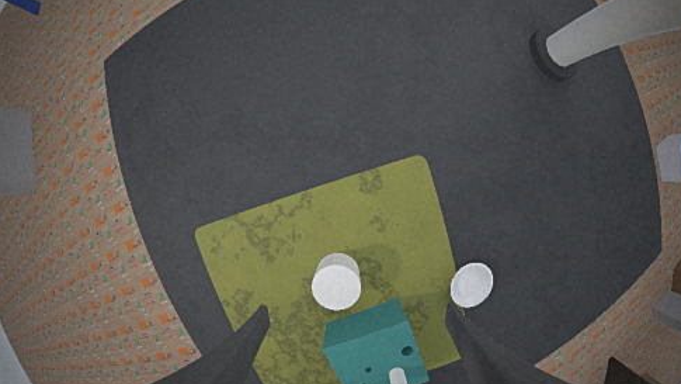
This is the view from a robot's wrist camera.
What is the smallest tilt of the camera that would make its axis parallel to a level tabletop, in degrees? 87°
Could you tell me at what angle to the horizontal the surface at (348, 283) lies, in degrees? 1°
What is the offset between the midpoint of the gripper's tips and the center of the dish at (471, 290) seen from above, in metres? 0.166 m
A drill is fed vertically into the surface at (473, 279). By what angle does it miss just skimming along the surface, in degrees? 90°
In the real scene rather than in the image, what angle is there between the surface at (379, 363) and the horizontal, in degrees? 1°
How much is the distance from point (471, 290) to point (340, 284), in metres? 0.183 m
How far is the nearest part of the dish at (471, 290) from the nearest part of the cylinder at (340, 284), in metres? 0.118 m
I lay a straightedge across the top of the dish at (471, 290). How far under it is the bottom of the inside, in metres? 0.010 m
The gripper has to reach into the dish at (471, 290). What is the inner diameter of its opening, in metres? 0.057 m
